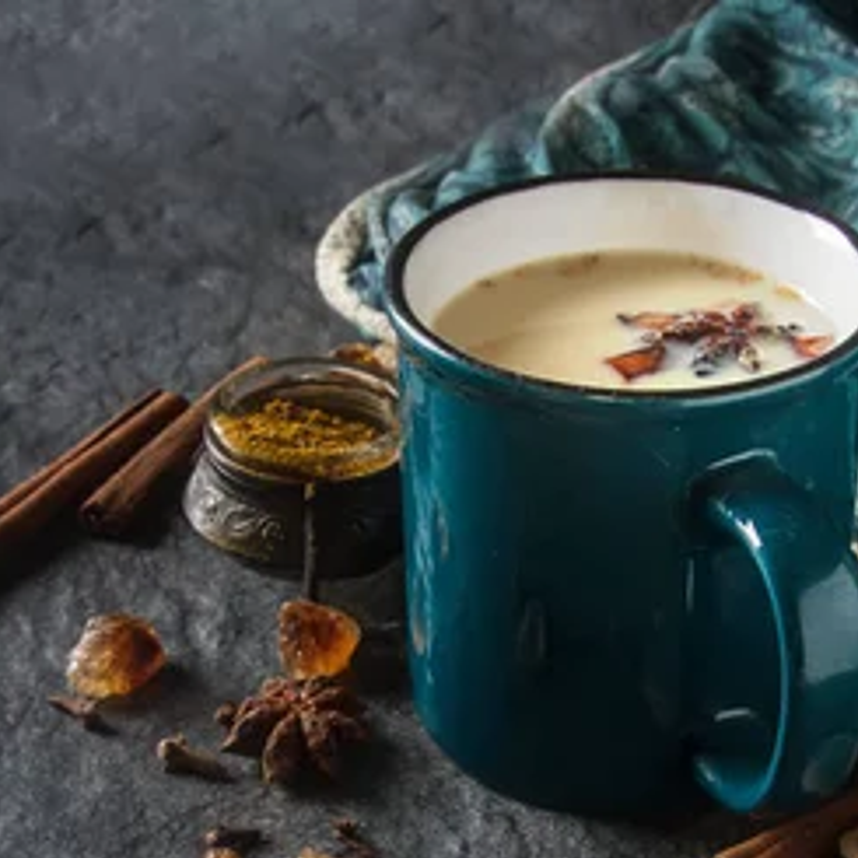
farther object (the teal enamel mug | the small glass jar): small glass jar
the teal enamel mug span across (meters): 0.073
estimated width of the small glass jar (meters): 0.040
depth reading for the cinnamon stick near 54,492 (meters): 0.665
